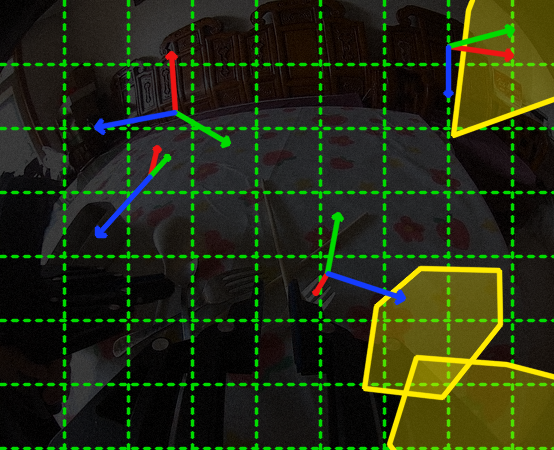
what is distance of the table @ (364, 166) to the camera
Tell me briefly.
Somewhere near 27.3 centimetres.
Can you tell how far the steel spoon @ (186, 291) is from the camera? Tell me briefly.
Its depth is about 18.6 centimetres.
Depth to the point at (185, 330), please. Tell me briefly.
It's 15.6 centimetres away.
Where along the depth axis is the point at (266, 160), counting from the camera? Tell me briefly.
32.2 centimetres, roughly.
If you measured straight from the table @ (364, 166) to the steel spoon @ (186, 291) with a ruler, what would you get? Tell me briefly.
About 27.2 centimetres.
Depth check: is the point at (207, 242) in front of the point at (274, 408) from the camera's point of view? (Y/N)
N.
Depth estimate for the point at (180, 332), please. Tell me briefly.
The depth is 16.1 centimetres.
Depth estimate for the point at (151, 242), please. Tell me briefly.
Close to 24.3 centimetres.
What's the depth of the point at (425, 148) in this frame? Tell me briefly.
Roughly 29.2 centimetres from the viewpoint.
